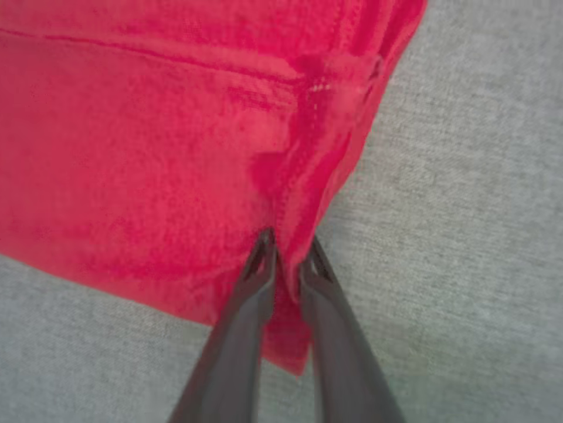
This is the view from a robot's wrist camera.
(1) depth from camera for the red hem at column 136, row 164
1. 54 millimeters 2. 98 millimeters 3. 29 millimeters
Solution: 2. 98 millimeters
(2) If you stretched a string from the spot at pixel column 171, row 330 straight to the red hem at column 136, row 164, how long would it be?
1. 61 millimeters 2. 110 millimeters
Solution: 1. 61 millimeters
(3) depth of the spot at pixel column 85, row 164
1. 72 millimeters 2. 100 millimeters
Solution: 2. 100 millimeters
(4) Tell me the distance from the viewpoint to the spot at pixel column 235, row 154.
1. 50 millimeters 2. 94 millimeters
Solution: 2. 94 millimeters
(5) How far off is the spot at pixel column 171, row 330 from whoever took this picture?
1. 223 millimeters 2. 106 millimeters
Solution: 2. 106 millimeters
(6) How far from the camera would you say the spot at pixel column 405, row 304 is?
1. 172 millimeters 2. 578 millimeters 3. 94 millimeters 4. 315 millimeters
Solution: 3. 94 millimeters
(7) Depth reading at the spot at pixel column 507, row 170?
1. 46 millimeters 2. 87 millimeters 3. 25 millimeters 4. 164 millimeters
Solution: 2. 87 millimeters
